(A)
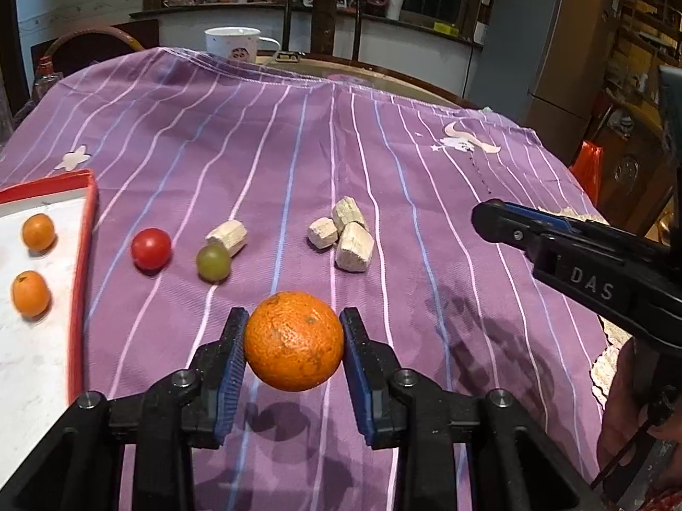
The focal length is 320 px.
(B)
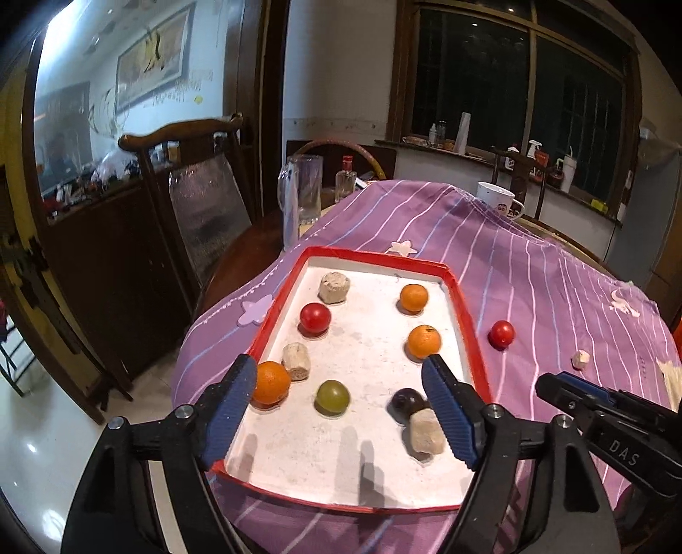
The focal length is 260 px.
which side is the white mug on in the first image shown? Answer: Left
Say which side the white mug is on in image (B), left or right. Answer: Right
